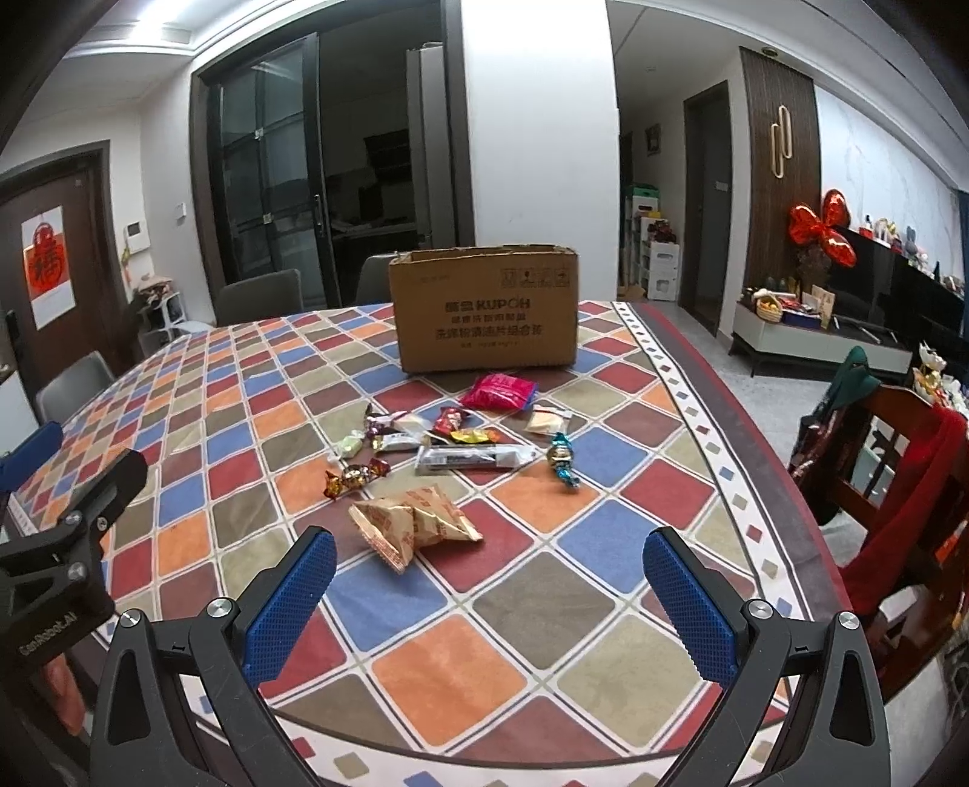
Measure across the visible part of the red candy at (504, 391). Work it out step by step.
Real span ≈ 7.3 cm
Endpoints: (469, 391), (535, 391)
Apparent span = 535 - 469 = 66 px
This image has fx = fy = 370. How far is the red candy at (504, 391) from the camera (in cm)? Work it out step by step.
Depth = focal length × real span / apparent span = 370 × 7.3 / 66 = 40.9 cm
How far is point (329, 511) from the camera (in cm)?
28.7
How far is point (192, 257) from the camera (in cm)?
147.0
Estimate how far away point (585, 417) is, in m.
0.383
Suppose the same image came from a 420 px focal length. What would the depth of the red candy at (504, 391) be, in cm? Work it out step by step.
Depth = focal length × real span / apparent span = 420 × 7.3 / 66 = 46.5 cm
